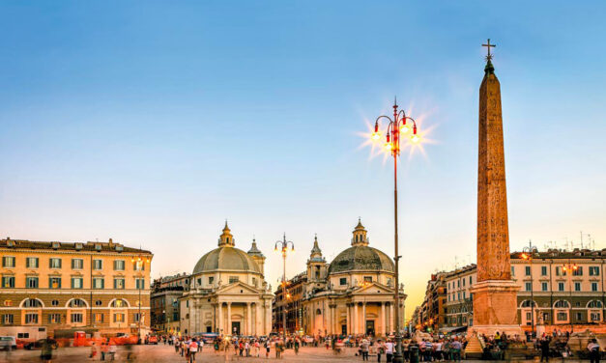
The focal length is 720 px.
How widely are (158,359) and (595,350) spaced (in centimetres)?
2213

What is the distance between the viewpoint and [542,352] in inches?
1199

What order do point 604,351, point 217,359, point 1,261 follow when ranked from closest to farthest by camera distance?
1. point 604,351
2. point 217,359
3. point 1,261

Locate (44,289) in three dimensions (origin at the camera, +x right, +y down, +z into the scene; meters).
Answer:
(-24.76, 10.34, 69.44)

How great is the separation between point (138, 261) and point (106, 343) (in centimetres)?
1375

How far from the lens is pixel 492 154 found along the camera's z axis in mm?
35281

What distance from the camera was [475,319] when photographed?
35.9 meters

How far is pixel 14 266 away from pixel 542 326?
48.0 m

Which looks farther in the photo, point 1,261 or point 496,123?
point 1,261

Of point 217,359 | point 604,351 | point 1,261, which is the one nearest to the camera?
point 604,351

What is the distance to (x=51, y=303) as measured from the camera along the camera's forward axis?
69.6 metres

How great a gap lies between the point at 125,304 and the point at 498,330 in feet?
155

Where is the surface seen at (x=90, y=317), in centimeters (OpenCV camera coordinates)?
(-2075, 1325, 7062)

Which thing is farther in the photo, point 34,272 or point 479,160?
point 34,272

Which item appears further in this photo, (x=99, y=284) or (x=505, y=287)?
(x=99, y=284)

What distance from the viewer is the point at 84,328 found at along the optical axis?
2458 inches

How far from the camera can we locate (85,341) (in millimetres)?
57844

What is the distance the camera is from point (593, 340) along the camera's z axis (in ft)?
90.0

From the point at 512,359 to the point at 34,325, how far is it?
1807 inches

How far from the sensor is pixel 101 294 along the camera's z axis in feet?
235

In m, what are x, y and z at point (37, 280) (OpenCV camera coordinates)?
(-25.48, 9.50, 69.38)

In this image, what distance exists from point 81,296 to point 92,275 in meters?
2.26

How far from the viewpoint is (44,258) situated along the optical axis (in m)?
69.9
